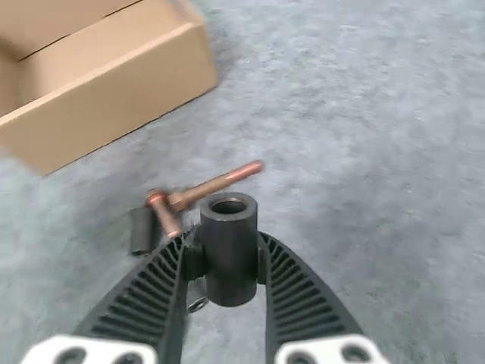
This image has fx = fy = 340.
> Which of the two, the dark metal sleeve at (228, 230) or the copper bolt at (179, 200), is further from the camera?
copper bolt
> For a two-finger grasp, how wide is the dark metal sleeve at (228, 230), in centimetres?
1.8
> Report the depth value at the cardboard box at (123, 71). In centimetres, please.
25.8
> How much length does the dark metal sleeve at (228, 230) have, in centimetres?
4.2
